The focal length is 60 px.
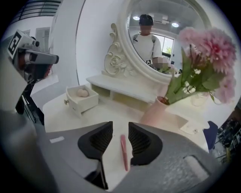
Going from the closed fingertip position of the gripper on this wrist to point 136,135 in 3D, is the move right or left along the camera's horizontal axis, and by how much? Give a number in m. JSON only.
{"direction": "right", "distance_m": 0.033}

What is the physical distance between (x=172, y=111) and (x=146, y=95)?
0.23m

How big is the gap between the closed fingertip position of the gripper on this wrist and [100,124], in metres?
0.03

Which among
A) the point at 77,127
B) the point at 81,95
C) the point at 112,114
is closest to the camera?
the point at 77,127

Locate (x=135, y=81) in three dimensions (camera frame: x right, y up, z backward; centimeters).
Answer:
(8.1, 7.2, -30.4)

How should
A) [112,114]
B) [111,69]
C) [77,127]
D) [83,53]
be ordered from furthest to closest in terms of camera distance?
[83,53] → [111,69] → [112,114] → [77,127]

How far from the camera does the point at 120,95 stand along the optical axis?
1.133 ft

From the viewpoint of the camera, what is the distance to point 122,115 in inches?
9.18

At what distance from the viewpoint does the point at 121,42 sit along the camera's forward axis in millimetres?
225

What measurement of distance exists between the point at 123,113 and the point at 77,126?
7.61 inches

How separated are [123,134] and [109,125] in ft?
0.35

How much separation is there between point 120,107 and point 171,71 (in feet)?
1.39

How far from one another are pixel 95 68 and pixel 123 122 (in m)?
0.46

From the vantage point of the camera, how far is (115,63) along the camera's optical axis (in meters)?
0.28

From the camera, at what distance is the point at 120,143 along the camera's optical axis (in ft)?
0.46

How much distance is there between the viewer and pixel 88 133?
60mm

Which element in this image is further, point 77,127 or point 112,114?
point 112,114

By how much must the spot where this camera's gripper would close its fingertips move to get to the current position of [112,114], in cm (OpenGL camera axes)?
(-2.6, -3.0, -12.5)

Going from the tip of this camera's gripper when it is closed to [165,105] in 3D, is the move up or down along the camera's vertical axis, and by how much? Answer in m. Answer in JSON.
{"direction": "up", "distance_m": 0.028}

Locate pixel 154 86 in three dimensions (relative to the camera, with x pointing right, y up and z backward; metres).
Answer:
(0.174, 0.044, -0.265)

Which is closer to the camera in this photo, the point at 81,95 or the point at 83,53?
the point at 81,95

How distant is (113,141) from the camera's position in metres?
0.14

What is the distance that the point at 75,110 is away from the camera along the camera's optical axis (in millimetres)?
172

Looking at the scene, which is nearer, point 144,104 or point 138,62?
point 138,62

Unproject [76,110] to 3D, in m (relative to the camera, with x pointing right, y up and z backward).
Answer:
(-0.160, -0.055, -0.171)

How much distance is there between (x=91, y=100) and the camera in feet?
0.72

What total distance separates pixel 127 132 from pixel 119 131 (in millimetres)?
29
